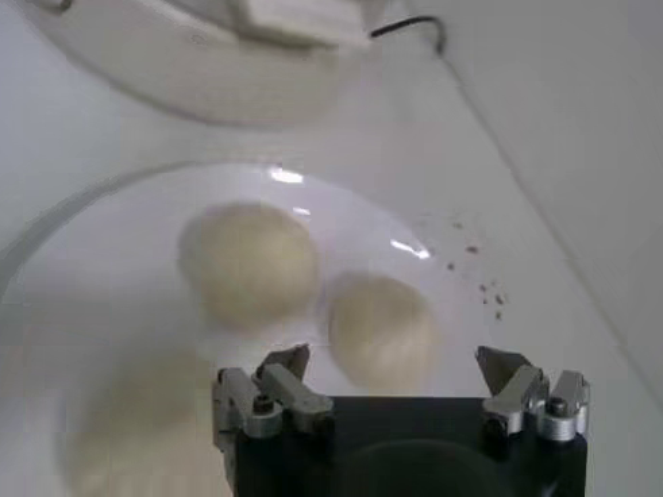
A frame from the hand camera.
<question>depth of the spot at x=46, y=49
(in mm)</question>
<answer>It's about 336 mm away.</answer>
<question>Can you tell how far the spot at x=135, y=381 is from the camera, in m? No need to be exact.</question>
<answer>It's about 0.25 m away.</answer>
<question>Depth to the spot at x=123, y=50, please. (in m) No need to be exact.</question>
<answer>About 0.33 m from the camera.</answer>
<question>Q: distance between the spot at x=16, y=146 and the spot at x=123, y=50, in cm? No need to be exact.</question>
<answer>That's roughly 10 cm.</answer>
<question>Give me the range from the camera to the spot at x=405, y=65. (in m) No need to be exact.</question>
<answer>The camera is 0.55 m from the spot at x=405, y=65.</answer>
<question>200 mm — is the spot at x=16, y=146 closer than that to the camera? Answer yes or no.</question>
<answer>No.</answer>
